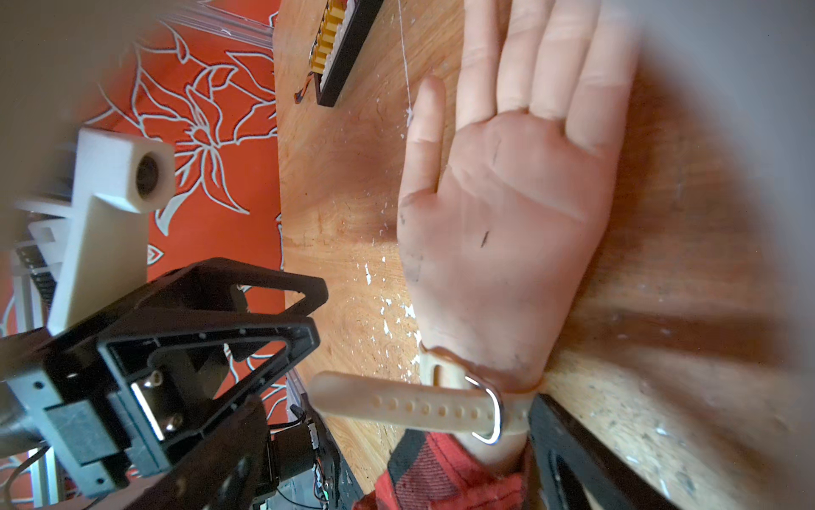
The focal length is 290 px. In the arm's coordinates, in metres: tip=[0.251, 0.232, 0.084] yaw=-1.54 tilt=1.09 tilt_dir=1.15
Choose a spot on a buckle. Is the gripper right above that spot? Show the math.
Buckle: at (497, 405)
Spot straight below the gripper: (423, 403)
Offset right in the picture ≈ 0.010 m
Offset up in the picture ≈ -0.003 m
Picture right, in the arm's axes = (cos(yaw), sin(yaw)) = (cos(-1.54), sin(-1.54)) = (0.031, -1.000)
Picture up, in the arm's axes = (-sin(yaw), cos(yaw)) = (1.000, 0.031)
Move = offset right × picture right + offset up × picture up = 0.010 × (0.031, -1.000) + (-0.003) × (1.000, 0.031) = (-0.003, -0.010) m
Goal = tip + move = (0.251, 0.232) + (-0.003, -0.010) = (0.248, 0.222) m
Distance to move = √((-0.003)² + (-0.010)²) = 0.010 m
Lined up (within 0.02 m)? 0.010 < 0.02, so yes
